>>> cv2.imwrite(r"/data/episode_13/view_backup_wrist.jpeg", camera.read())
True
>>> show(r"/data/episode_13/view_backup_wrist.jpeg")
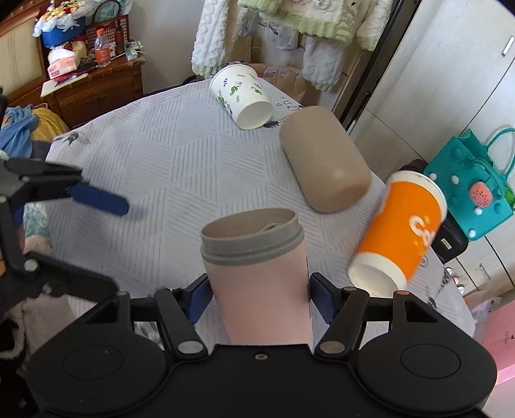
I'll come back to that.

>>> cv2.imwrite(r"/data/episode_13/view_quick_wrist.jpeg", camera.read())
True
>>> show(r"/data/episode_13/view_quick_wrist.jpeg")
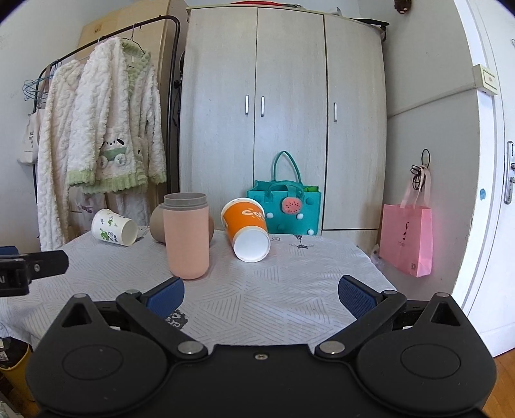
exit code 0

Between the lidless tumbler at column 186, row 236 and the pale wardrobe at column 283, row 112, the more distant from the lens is the pale wardrobe.
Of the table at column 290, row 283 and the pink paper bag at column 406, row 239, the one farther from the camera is the pink paper bag.
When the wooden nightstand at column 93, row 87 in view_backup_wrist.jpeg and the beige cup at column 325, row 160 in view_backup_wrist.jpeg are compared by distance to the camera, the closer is the beige cup.
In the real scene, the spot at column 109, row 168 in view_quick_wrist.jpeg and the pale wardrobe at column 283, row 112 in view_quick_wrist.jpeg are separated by 79 centimetres, point to point.
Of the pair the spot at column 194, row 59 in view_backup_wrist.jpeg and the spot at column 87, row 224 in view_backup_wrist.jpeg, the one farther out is the spot at column 194, row 59 in view_backup_wrist.jpeg.
